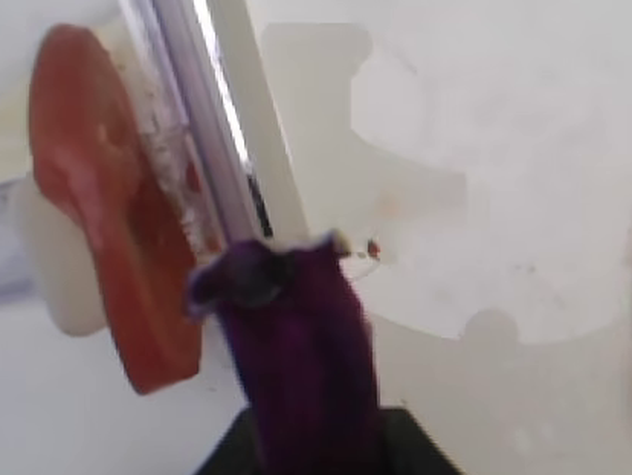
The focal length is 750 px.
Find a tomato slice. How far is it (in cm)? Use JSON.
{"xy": [93, 171], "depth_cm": 16.1}
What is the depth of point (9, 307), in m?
0.228
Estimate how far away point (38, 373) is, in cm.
23.5
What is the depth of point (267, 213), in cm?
21.2
